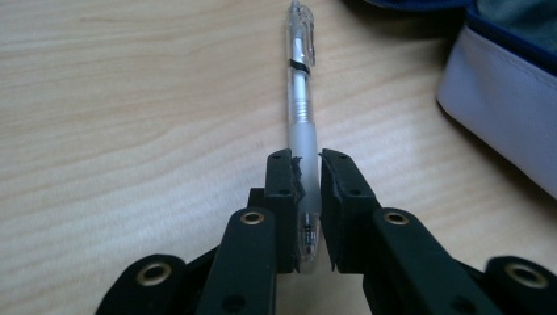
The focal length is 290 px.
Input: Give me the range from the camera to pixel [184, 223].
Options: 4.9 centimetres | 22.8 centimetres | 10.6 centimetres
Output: 10.6 centimetres
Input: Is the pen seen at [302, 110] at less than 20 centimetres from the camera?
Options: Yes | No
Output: Yes
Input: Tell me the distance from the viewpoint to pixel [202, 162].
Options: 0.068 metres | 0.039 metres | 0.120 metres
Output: 0.120 metres
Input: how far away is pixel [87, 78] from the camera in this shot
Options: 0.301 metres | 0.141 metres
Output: 0.141 metres
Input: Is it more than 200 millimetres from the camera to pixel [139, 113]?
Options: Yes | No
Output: No
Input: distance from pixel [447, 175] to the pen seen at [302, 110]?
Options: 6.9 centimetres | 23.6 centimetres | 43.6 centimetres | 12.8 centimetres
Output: 6.9 centimetres
